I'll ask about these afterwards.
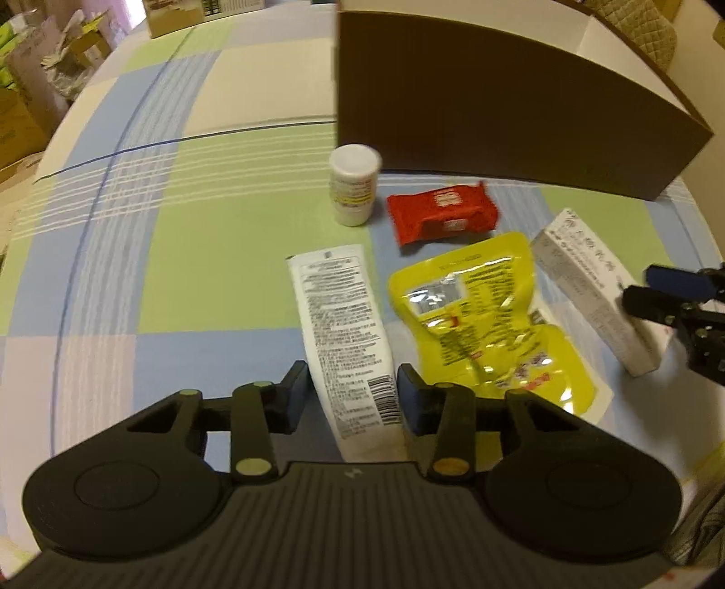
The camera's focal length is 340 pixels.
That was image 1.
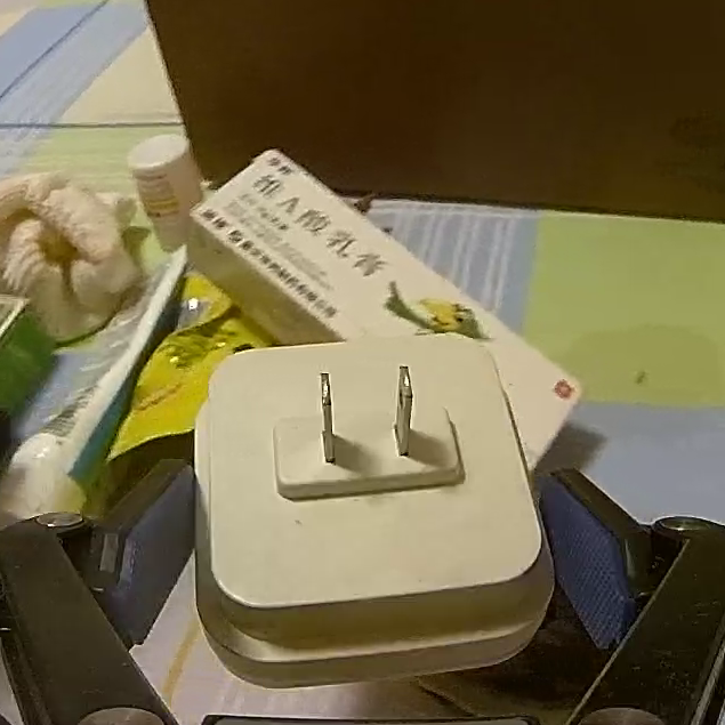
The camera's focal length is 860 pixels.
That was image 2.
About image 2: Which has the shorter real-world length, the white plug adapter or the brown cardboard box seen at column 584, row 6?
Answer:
the white plug adapter
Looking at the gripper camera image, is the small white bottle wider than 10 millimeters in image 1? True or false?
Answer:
true
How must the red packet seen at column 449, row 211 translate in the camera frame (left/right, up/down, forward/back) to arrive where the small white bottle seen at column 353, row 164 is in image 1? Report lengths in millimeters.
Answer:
55 millimeters to the left / 22 millimeters up / 14 millimeters back
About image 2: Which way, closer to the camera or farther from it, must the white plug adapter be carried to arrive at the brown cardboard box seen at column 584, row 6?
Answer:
farther
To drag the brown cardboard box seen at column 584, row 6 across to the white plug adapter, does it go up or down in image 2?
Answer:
down
